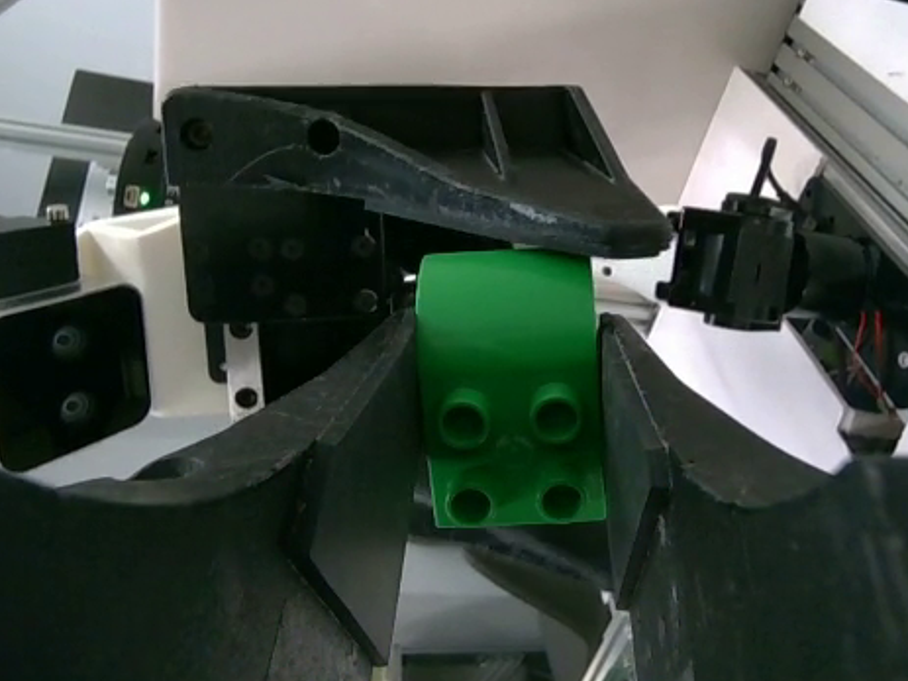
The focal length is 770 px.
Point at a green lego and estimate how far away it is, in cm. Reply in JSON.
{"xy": [506, 318], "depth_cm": 13.3}
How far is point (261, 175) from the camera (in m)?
0.175
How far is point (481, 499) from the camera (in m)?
0.137
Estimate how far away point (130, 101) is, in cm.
98.5
